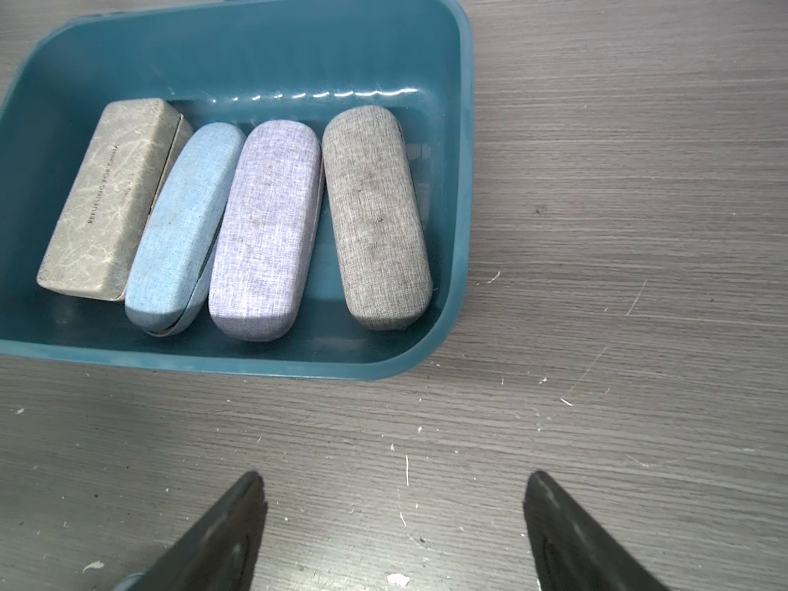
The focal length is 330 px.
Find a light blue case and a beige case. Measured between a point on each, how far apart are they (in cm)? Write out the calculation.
Light blue case: at (169, 276), depth ≈ 21.9 cm
Beige case: at (143, 132), depth ≈ 25.4 cm
Difference in the image plane ≈ 11.4 cm
Depth difference = 25.4 − 21.9 = 3.5 cm
Straight-line distance = √(difference in the image plane² + depth difference²) = √(11.4² + 3.5²) = 11.9 cm
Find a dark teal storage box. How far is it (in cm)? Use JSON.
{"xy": [245, 62], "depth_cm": 27.4}
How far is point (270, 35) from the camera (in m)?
0.253
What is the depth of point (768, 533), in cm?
17.6
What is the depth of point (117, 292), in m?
0.236
